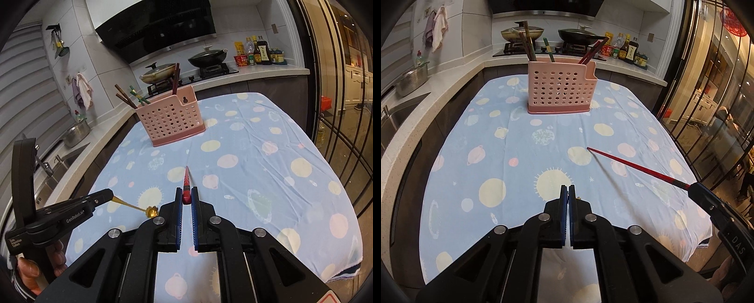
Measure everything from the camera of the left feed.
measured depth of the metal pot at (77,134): 779 mm
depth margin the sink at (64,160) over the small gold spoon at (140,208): 420 mm
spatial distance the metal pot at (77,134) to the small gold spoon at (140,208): 866 mm
